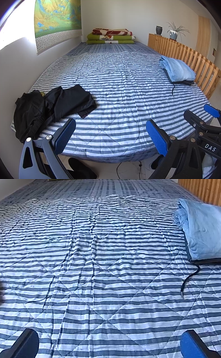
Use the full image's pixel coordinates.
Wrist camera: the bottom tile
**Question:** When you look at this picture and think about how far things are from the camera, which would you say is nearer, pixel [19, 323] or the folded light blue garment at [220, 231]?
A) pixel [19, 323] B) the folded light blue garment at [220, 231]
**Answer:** A)

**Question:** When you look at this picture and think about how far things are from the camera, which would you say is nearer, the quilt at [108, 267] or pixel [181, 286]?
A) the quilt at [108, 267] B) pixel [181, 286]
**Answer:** B)

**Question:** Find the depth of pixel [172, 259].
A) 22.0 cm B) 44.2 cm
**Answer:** B)

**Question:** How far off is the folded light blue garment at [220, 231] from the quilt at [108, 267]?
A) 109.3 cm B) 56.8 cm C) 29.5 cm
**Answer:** C)

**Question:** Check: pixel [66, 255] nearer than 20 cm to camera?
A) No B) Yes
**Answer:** A)

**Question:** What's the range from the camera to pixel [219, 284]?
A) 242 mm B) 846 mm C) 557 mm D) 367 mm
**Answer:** D)

